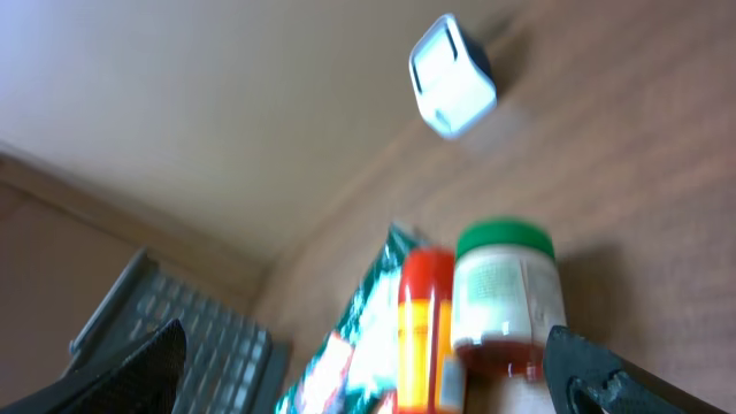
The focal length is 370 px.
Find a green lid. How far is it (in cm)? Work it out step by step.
Location: (504, 230)
Endpoints: (459, 238), (550, 239)
Span in the image = sqrt((550 - 459)^2 + (239 - 238)^2) = 91 px
Real span ≈ 5.7 cm
Distance = focal length * real span / span in the image = 370 * 5.7 / 91 = 23.2 cm
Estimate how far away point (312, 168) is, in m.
0.800
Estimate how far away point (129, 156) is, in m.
0.864
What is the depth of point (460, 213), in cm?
39.9
